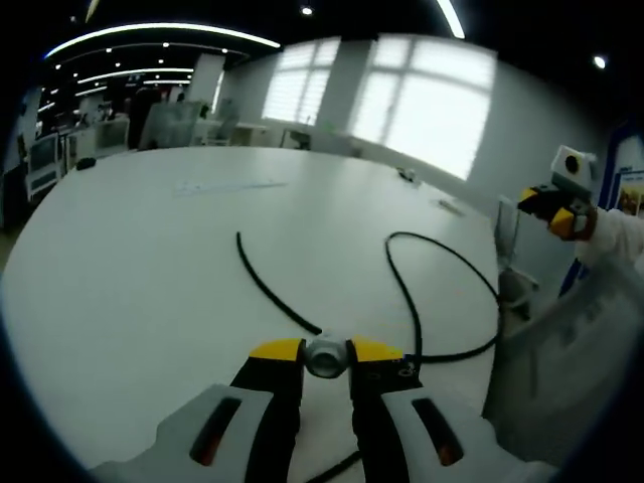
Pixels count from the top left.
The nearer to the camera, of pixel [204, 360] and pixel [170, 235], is pixel [204, 360].
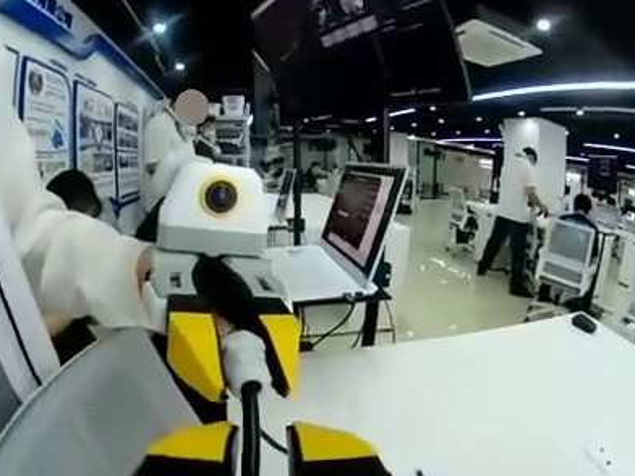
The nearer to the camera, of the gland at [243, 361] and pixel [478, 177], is the gland at [243, 361].
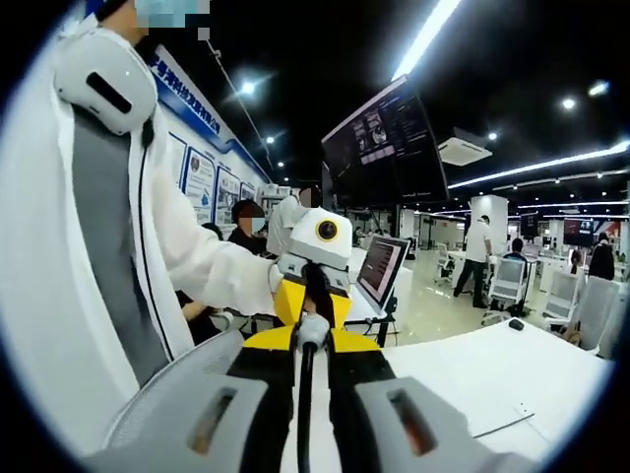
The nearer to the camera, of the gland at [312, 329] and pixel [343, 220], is the gland at [312, 329].
